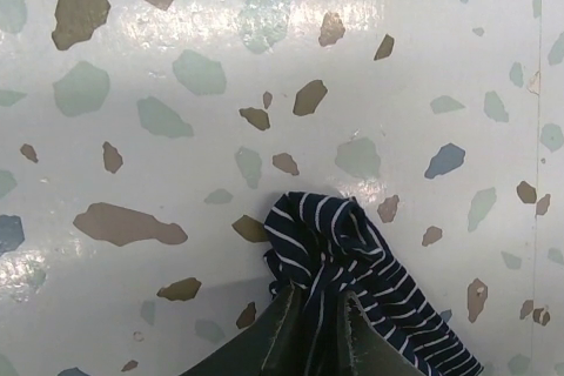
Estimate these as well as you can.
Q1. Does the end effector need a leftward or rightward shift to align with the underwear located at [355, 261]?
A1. Right

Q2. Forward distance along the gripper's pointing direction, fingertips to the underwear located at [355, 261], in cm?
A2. Approximately 1.3 cm

